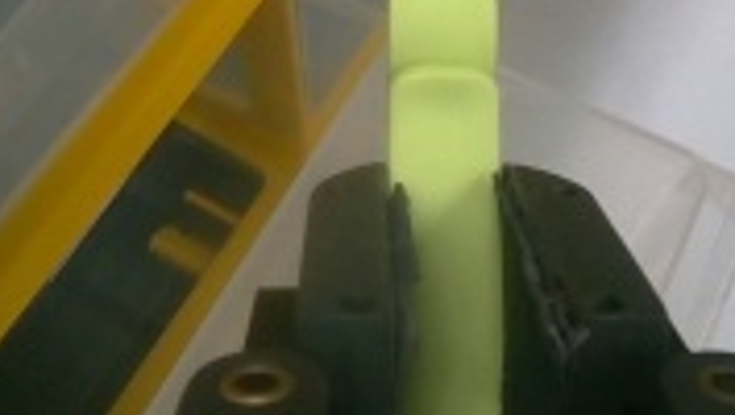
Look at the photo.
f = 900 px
Give me the range from the camera to the green clip near (446, 313). Measure in centimetres. Round it. Leave out the unit. Answer: 9
If I'm looking through this camera, how far away is the point at (31, 334), in centimetres? Round it. Leave out the unit. Answer: 24
What is the depth value of the point at (313, 371), in centimetres? Round it. Leave out the unit. Answer: 7
Measure the green clip near (446, 313) to the point at (313, 371), straight line. Measure in centimetres. Round it. Leave out the unit. Answer: 2
Roughly how far is the point at (72, 226) from the point at (562, 392) in the actual scene, in centimetres? Round it. Leave out the unit. Answer: 10
Could you estimate how far the point at (591, 350) is from the camera, in centimetres? Round it. Leave out the unit. Answer: 7
Give me the direct distance from the point at (31, 334) to the point at (591, 350). Measure in centimetres. Round it. Leave out the unit. Answer: 20
